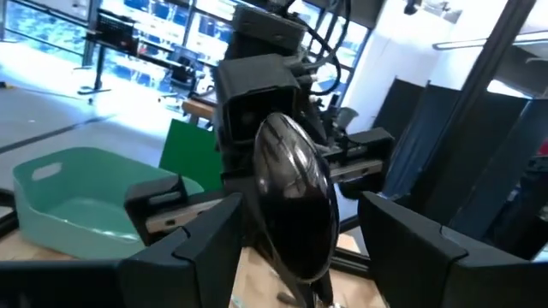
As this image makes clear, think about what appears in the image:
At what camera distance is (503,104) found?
8.242 ft

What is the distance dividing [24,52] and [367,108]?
5.061 m

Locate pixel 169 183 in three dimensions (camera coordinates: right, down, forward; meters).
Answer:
(-0.066, 0.017, 0.171)

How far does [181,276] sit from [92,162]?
2.006 feet

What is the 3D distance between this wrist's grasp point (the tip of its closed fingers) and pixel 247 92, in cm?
8.0

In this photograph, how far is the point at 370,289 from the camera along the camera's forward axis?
635 millimetres

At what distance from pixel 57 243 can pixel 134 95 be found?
4.208 meters

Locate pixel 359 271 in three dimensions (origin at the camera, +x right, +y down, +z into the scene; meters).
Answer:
(0.199, 0.278, 0.668)

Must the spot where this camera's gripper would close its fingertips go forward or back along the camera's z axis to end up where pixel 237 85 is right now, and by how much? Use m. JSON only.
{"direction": "forward", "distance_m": 0.053}

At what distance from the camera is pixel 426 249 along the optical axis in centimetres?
6.6

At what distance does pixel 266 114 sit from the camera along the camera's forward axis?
175 millimetres

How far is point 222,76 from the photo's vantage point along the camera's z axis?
6.66 inches

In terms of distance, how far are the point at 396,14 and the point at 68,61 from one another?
484.7 cm

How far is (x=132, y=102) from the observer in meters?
4.112

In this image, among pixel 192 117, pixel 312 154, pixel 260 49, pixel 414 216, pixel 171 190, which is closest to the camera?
pixel 414 216

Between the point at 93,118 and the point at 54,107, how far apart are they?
402 mm

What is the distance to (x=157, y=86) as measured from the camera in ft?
13.349

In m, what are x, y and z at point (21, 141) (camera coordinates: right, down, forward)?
(-2.057, -0.123, 2.213)

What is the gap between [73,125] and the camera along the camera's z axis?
2779 millimetres

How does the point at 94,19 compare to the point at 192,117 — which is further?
the point at 94,19

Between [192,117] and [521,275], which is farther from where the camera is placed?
[192,117]

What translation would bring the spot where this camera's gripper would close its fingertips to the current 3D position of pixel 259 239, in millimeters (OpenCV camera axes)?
(-21, 33, 67)

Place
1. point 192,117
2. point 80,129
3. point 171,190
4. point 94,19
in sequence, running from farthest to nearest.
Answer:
point 94,19
point 80,129
point 192,117
point 171,190

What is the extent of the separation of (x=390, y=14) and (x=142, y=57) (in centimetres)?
365.3

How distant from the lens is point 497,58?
519 millimetres

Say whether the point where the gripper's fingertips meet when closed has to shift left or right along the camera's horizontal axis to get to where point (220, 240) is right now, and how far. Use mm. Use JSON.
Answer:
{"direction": "left", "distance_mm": 25}

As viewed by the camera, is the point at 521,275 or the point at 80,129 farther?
the point at 80,129
